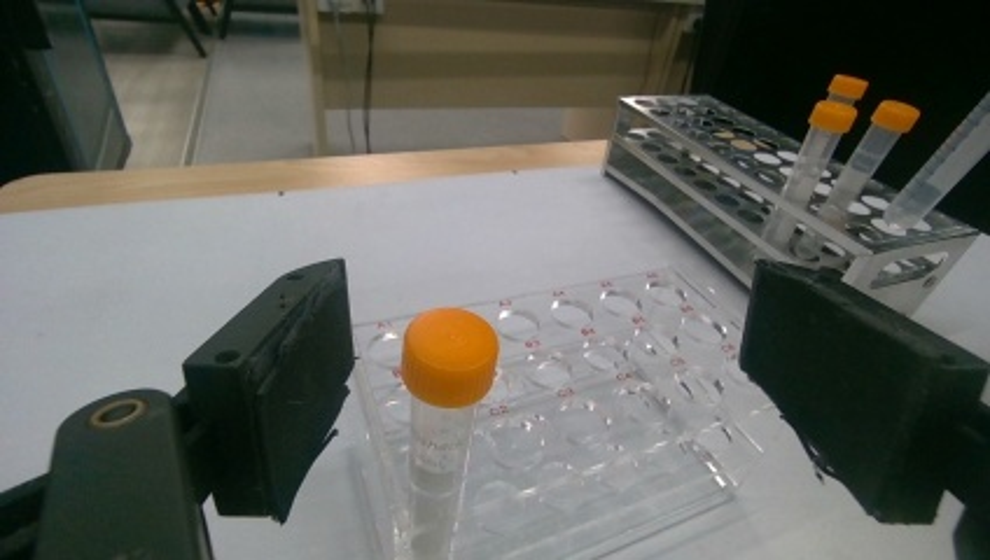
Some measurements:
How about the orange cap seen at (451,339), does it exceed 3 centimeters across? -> No.
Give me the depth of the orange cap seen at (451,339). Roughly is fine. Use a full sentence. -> The estimated depth of the orange cap seen at (451,339) from the camera is 11 centimeters.
